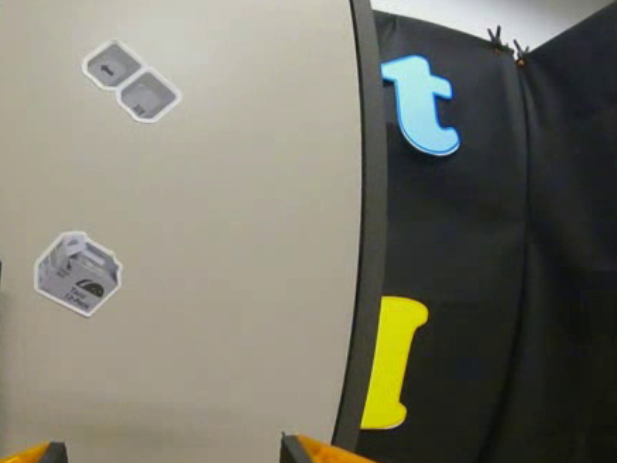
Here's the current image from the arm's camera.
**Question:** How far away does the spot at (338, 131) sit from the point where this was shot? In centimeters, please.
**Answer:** Approx. 30.1 centimeters

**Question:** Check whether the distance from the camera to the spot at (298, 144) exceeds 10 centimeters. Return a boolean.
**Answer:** True

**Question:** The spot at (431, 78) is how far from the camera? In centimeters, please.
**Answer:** Approx. 103.9 centimeters

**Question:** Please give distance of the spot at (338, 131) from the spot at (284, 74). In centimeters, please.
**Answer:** Approx. 5.9 centimeters

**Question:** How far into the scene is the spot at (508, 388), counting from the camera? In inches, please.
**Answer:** Approx. 37.4 inches

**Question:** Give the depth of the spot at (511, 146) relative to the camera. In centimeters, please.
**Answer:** Approx. 104.4 centimeters

